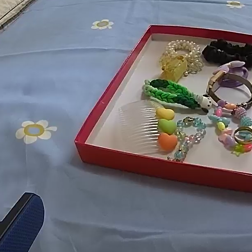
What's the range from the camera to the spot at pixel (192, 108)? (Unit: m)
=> 0.29 meters
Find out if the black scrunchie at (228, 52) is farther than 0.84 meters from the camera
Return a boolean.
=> false
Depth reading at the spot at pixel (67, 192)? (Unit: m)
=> 0.23 meters
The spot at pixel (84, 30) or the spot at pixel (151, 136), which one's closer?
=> the spot at pixel (151, 136)
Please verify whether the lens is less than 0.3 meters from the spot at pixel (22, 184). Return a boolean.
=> true
